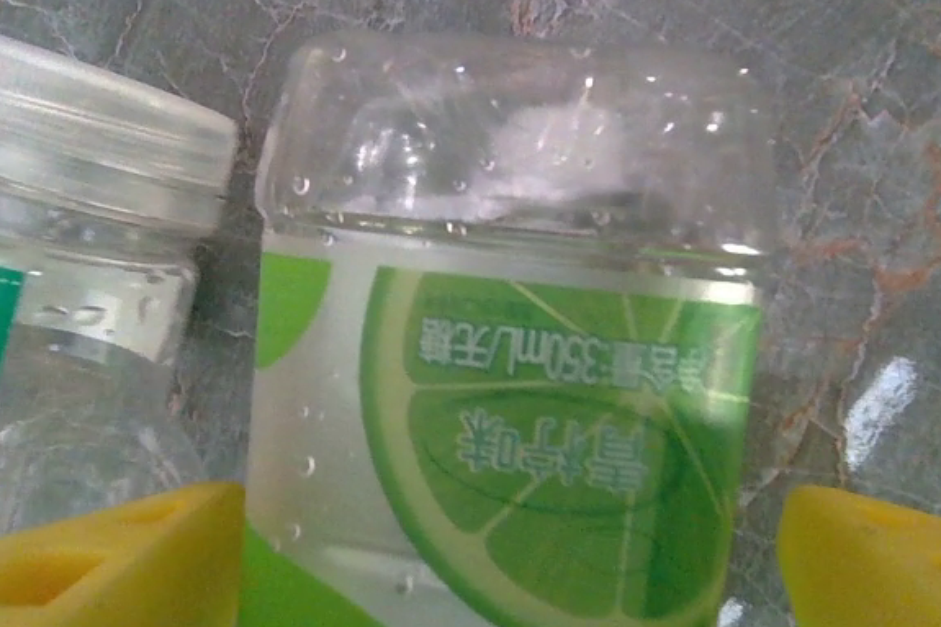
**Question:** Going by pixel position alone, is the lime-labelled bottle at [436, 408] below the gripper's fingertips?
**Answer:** no

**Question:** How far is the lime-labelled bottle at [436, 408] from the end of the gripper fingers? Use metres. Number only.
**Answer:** 0.039

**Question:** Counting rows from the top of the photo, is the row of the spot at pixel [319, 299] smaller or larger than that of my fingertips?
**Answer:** smaller

